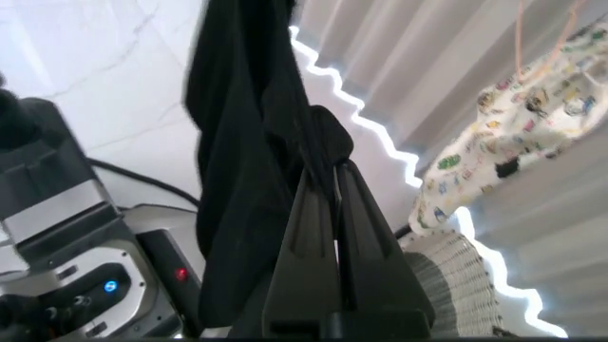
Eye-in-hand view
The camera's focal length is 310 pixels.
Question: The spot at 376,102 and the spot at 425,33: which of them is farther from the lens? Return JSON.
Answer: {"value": "spot at 376,102"}

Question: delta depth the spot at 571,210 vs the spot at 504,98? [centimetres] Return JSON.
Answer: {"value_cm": 39.6}

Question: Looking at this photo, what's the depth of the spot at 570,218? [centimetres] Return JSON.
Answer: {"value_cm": 106.3}

